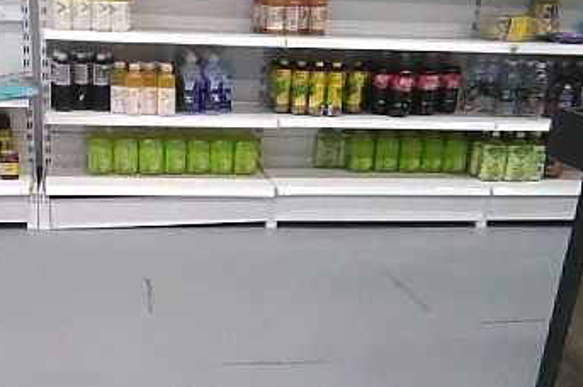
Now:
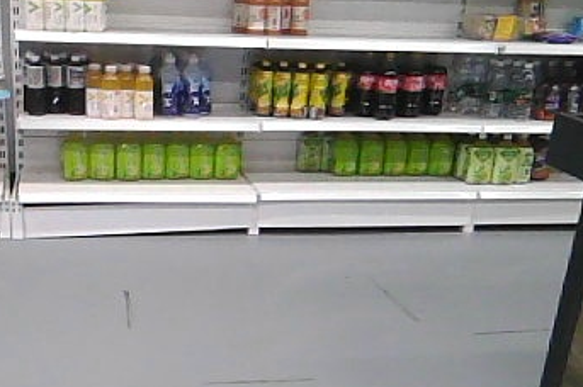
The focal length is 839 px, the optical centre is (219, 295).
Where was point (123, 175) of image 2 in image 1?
[145, 169]
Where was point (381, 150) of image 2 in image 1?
[396, 147]
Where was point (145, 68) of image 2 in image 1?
[167, 66]
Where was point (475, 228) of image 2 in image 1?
[487, 223]
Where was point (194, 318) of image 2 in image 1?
[212, 304]
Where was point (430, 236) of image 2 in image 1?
[443, 231]
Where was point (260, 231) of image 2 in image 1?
[278, 225]
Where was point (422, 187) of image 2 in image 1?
[436, 183]
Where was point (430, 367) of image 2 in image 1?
[438, 352]
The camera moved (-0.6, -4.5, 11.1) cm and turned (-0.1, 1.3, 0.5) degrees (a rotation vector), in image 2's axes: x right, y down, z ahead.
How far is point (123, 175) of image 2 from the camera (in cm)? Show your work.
Same point in image 1: (145, 169)
Lens distortion: small
With the camera's turn undone = (145, 169) rotated by (0.1, -1.3, -0.5) degrees = (125, 168)
Shift in y = 168 - 175 = -7 px, too small to triangulate
Estimated depth ≈ 319.1 cm
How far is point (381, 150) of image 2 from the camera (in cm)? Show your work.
Same point in image 1: (396, 147)
Lens distortion: small
With the camera's turn undone = (396, 147) rotated by (0.1, -1.3, -0.5) degrees = (375, 145)
Shift in x = 375 - 381 = -6 px, too small to triangulate
Estimated depth ≈ 339.7 cm
